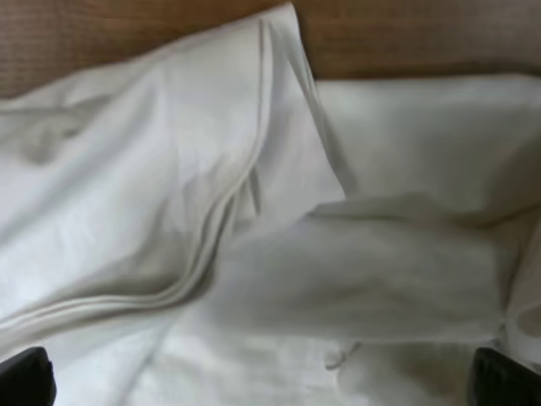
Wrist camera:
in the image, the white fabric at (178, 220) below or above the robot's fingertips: above
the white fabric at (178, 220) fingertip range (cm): 7.9
